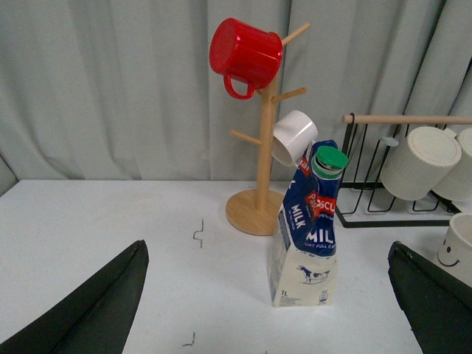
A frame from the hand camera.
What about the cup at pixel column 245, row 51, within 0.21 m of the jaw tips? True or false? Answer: False.
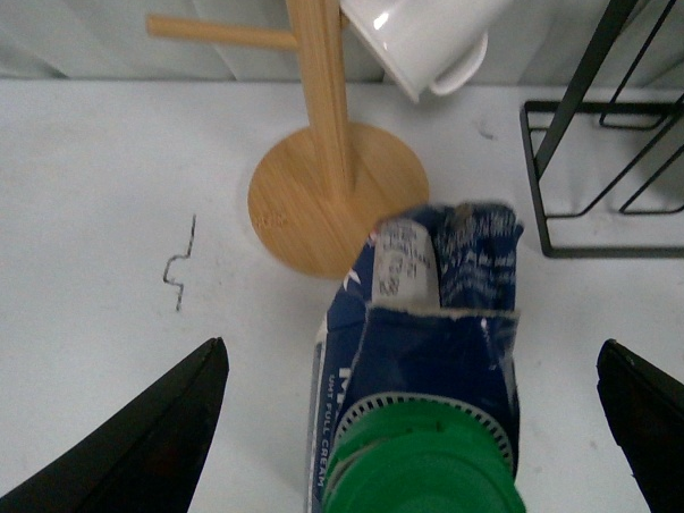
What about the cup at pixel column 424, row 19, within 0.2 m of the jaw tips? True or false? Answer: True.
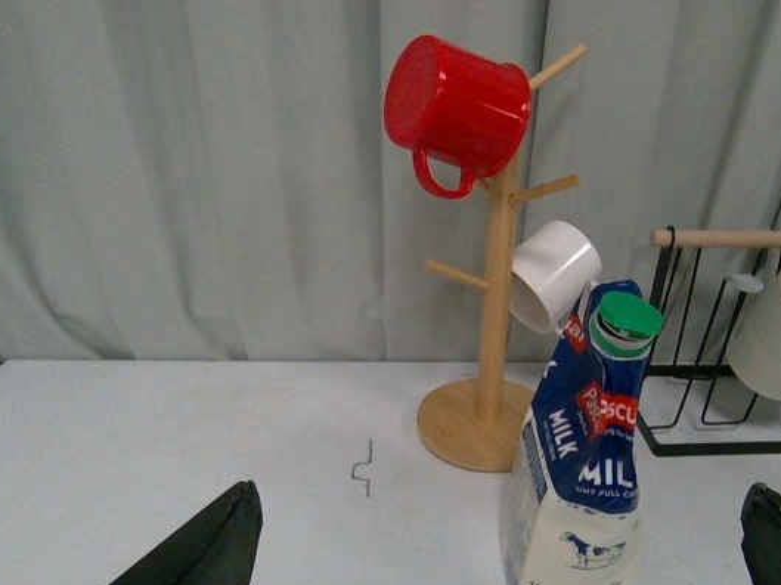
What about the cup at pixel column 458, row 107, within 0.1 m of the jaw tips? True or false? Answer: False.
